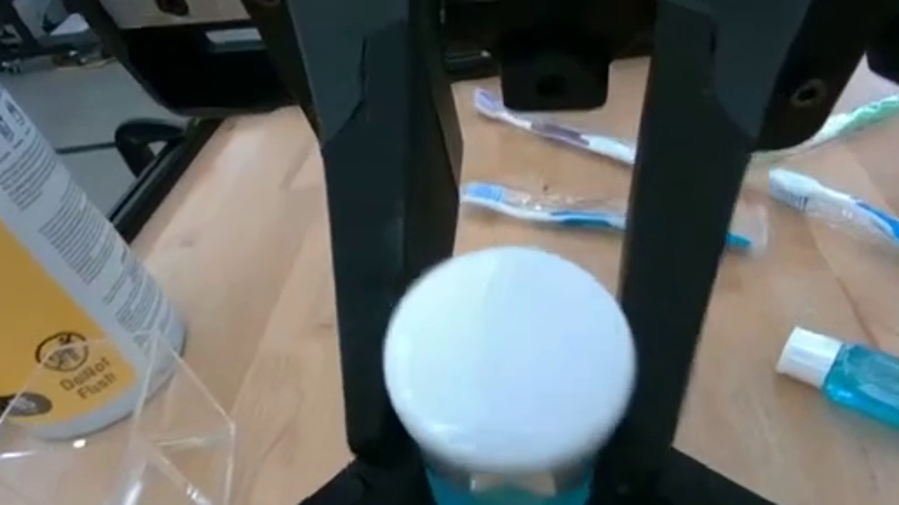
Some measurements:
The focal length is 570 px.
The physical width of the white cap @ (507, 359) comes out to 2.5 centimetres.
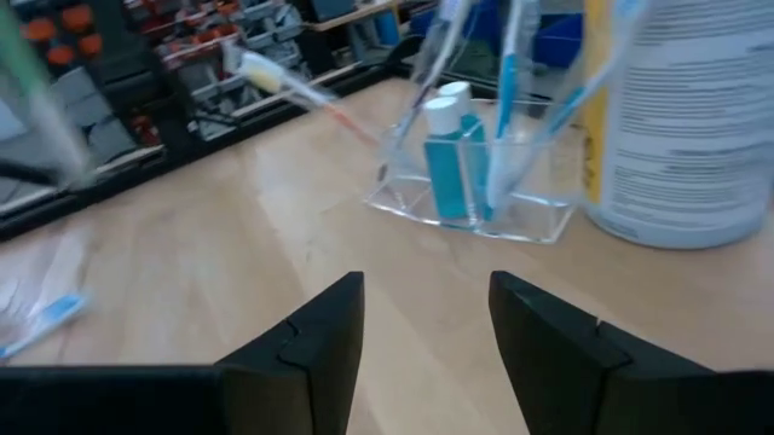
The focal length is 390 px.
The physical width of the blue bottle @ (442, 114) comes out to 2.3 centimetres.
